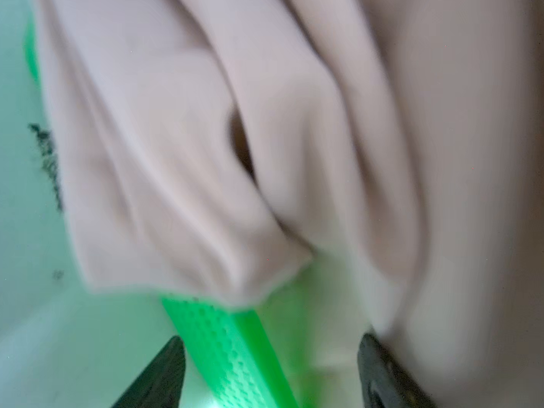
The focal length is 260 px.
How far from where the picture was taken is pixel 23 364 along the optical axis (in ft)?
0.379

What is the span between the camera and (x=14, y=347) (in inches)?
4.48

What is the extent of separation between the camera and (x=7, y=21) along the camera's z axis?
129 millimetres

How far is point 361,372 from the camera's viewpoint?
0.093 meters

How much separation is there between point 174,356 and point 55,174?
0.382ft

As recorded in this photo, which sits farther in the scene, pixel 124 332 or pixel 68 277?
pixel 124 332

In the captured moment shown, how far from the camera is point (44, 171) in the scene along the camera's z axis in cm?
13.3

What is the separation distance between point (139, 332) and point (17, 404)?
2.26 inches

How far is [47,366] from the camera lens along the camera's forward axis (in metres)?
0.122

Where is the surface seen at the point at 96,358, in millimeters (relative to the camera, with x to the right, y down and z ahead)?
(-95, 78, 140)

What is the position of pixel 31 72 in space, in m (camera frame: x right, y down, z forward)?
(-0.127, -0.065, 0.134)

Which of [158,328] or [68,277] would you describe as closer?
[68,277]

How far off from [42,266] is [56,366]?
0.045m

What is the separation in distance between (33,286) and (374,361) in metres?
0.152

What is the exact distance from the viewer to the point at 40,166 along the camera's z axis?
0.433 feet

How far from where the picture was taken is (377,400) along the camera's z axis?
0.082 metres

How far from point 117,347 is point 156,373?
3.91 inches

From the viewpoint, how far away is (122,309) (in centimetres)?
15.7

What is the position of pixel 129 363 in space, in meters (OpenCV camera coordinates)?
(-0.085, 0.089, 0.155)
